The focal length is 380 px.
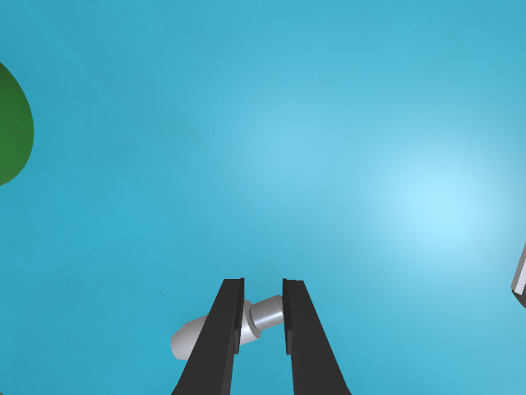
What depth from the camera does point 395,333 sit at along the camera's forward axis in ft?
0.489

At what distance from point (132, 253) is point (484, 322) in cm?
13.8

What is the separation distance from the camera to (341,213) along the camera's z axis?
0.444ft

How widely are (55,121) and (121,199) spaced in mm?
34

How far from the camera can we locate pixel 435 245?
137mm

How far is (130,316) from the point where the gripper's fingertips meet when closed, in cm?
5.9

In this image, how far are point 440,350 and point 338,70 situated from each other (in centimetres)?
11.5

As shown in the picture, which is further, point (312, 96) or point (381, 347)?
point (381, 347)

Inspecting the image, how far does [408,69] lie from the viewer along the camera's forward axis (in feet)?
0.393

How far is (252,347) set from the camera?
154mm

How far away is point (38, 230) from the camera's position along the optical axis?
143mm

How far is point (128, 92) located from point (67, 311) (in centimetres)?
9.3

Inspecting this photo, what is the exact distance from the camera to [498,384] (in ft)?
0.505

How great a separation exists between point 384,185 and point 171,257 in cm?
8.3

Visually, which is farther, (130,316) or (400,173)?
(130,316)

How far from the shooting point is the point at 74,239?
0.144 metres

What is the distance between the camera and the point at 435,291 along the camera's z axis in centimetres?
14.3

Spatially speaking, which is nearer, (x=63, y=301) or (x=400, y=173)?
(x=400, y=173)

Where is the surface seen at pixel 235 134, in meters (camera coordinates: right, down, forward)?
(-0.009, -0.021, 0.129)

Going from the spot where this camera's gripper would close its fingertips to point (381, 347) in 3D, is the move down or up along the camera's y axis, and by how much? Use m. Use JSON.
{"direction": "down", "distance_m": 0.027}

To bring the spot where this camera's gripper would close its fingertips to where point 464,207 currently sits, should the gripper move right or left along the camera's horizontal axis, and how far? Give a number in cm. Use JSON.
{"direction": "right", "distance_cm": 7.0}

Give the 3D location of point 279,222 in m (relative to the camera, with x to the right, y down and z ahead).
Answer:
(0.006, 0.009, 0.138)

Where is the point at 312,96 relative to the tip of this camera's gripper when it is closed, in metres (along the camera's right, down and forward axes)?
(0.016, -0.065, -0.011)

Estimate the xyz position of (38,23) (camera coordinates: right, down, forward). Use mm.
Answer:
(-72, -56, 121)

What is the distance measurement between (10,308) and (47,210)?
49 mm
